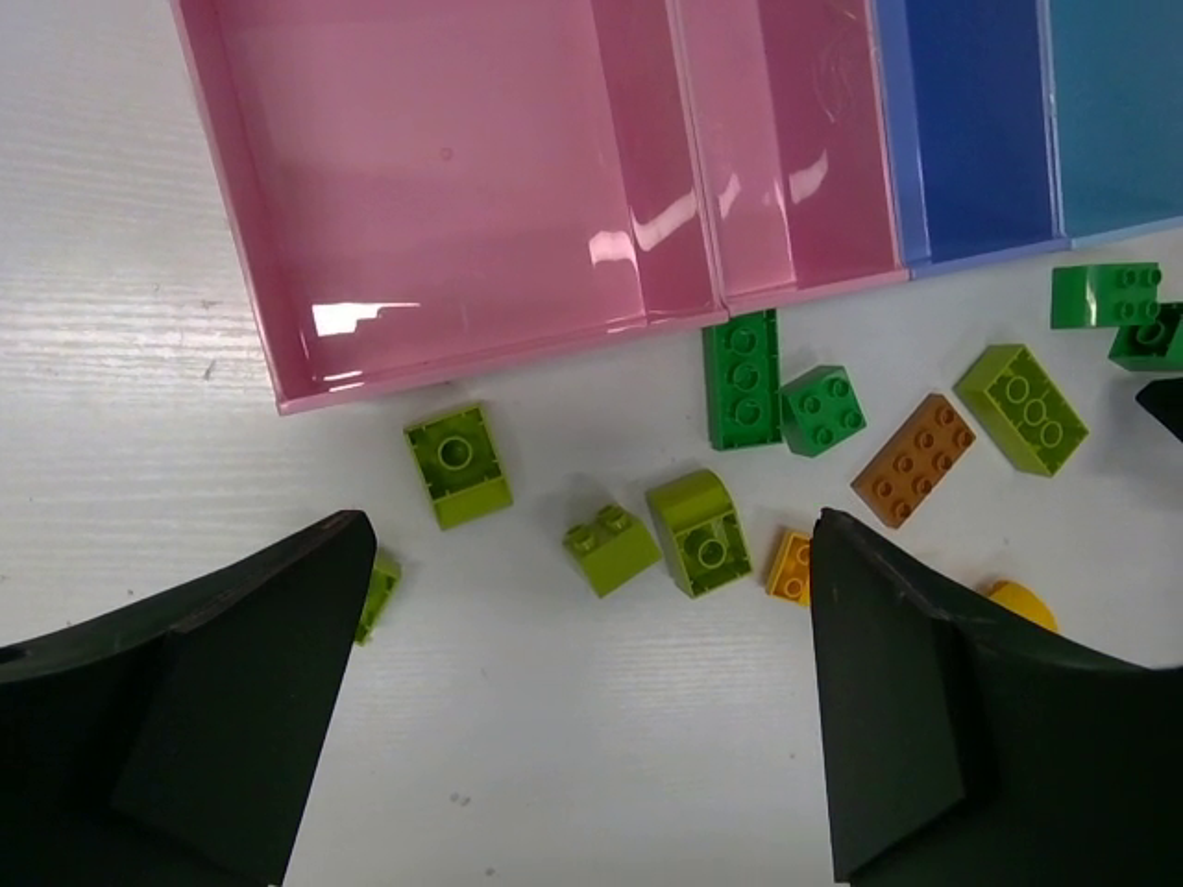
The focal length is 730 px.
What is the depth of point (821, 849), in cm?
38.0
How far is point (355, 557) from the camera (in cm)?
14.5
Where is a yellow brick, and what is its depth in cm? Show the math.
Pixel: (790, 568)
Endpoints: (788, 599), (790, 530)
Span in pixels = √((790 − 788)² + (599 − 530)²) = 69 px
True span ≈ 3.3 cm
Depth = focal length × true span / span in pixels = 730 × 3.3 / 69 = 34.9 cm
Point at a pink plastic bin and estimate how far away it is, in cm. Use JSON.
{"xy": [466, 183], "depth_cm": 29.0}
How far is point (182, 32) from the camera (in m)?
0.199
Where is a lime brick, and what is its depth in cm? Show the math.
Pixel: (1017, 401)
Endpoints: (981, 357), (1064, 464)
Span in pixels = √((1064 − 981)² + (464 − 357)²) = 135 px
True span ≈ 6.9 cm
Depth = focal length × true span / span in pixels = 730 × 6.9 / 135 = 37.3 cm
